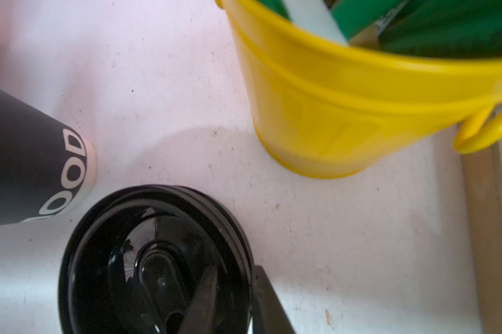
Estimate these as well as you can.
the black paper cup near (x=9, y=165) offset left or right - Left by 11.9 cm
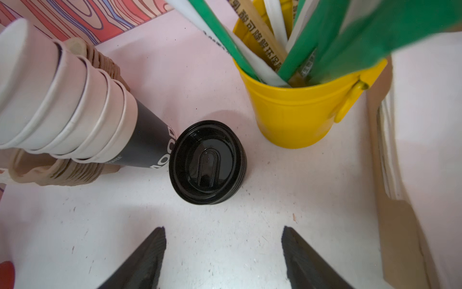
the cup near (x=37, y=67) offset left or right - Left by 12.8 cm
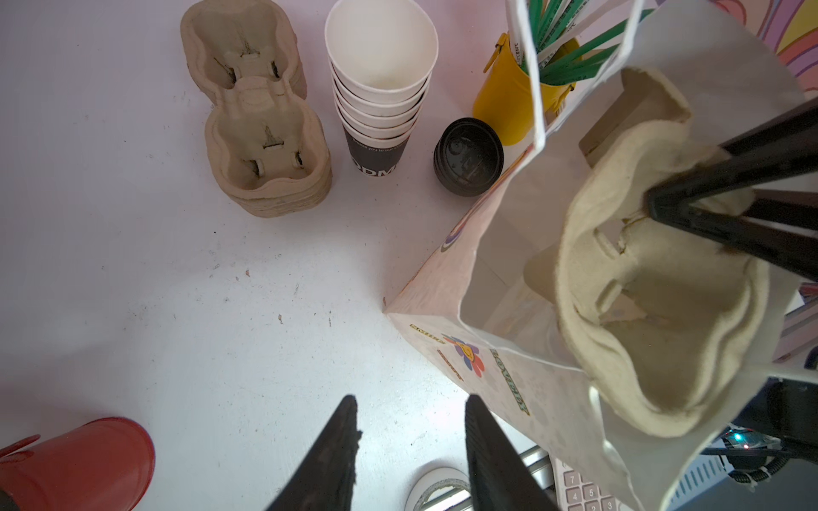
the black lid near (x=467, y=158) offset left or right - Right by 7.5 cm
